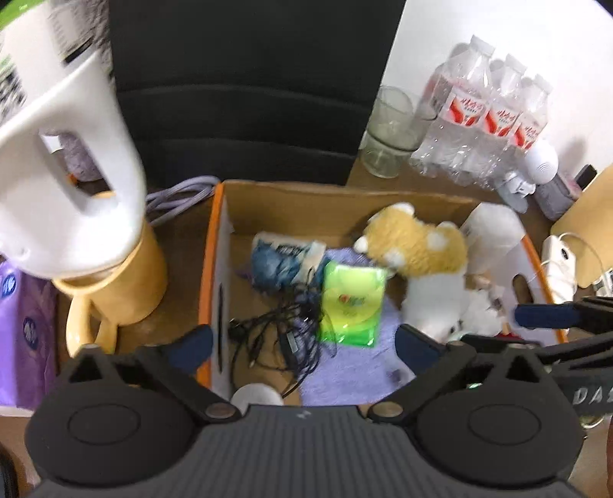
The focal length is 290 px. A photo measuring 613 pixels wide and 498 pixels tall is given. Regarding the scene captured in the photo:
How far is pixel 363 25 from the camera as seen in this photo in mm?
168

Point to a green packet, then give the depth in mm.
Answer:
(353,303), 222 mm

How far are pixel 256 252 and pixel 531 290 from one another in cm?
29.5

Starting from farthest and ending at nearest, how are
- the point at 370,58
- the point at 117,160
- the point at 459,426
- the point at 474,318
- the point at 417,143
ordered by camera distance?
the point at 417,143 → the point at 474,318 → the point at 370,58 → the point at 117,160 → the point at 459,426

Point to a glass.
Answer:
(391,130)

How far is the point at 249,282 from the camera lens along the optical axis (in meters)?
0.25

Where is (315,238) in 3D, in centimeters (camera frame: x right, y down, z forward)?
(1.1, -1.9, 29.0)

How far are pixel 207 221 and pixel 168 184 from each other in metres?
0.08

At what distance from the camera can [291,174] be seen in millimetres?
306

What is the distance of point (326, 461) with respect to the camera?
0.144ft

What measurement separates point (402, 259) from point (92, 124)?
0.804ft

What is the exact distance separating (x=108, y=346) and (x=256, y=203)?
0.18 metres

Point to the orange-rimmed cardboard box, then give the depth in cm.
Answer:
[215,245], 19.4 cm

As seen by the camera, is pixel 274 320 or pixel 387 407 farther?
pixel 274 320

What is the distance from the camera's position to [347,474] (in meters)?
0.04

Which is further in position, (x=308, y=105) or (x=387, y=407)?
(x=308, y=105)

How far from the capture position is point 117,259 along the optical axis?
16.4 centimetres

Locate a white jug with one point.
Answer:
(65, 161)

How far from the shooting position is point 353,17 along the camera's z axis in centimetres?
16.3

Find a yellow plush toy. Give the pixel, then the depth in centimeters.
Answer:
(418, 241), 23.6 centimeters

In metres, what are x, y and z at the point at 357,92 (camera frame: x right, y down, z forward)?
(0.046, -0.146, 0.222)

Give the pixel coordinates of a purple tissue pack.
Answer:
[23,337]

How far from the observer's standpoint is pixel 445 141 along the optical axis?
1.086 ft
